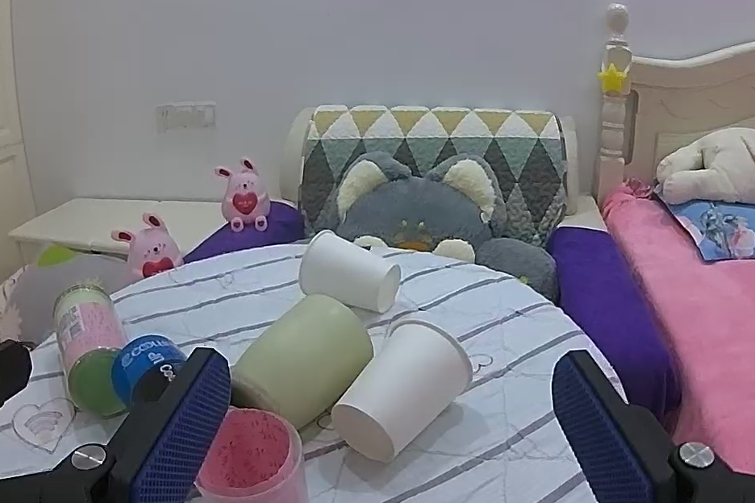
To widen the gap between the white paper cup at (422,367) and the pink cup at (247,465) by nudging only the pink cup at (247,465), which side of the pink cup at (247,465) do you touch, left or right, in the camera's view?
right
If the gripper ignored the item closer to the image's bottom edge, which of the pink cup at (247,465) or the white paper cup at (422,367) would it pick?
the white paper cup
